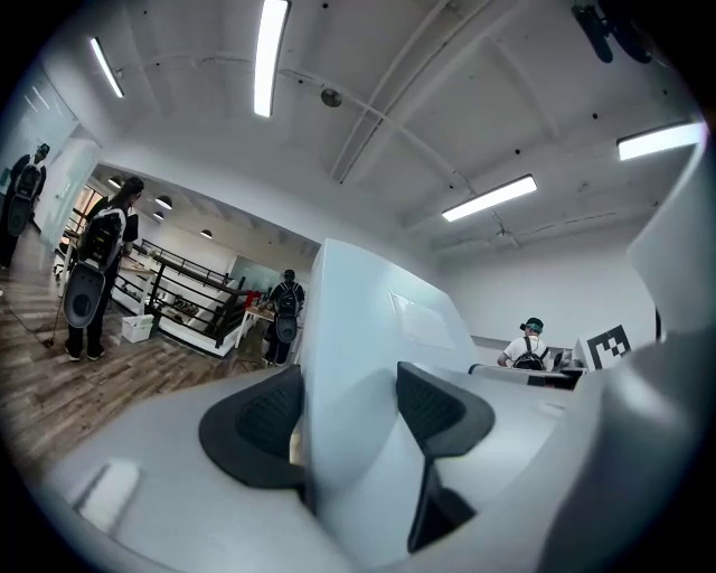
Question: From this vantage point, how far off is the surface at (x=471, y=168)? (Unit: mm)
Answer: 1813 millimetres.

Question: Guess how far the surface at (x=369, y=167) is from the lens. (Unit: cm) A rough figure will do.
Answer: 242 centimetres.

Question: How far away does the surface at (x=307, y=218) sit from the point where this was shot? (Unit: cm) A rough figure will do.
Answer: 265 centimetres.

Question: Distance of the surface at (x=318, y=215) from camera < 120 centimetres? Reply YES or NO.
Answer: NO.

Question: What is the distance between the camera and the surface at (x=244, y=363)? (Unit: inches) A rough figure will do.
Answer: 84 inches.

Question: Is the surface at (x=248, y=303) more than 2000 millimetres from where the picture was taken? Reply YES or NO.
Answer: YES.

